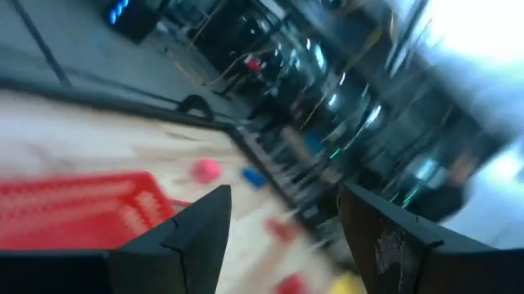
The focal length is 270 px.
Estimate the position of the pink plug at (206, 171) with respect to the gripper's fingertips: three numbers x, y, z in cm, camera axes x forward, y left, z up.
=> (36.6, 11.3, -2.1)
